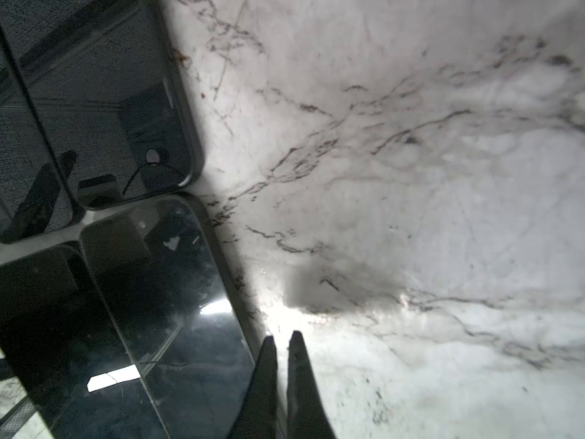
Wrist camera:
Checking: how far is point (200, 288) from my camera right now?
about 104 millimetres
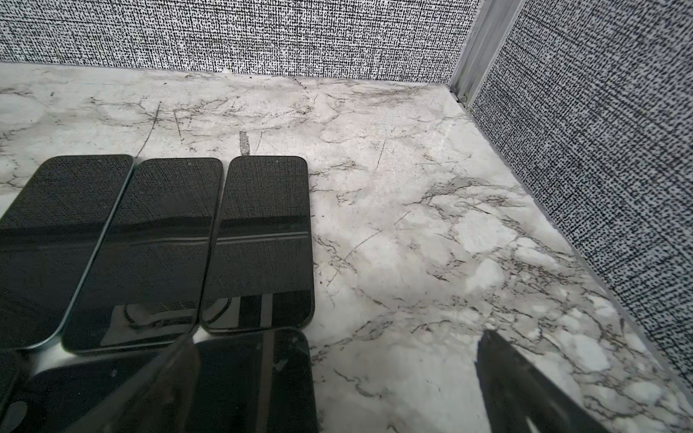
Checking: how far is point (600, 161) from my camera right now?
about 290 millimetres
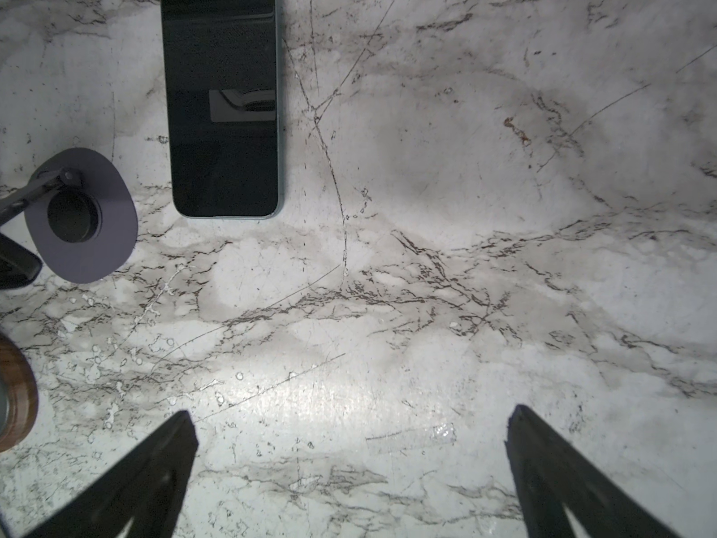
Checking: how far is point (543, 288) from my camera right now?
about 185 millimetres
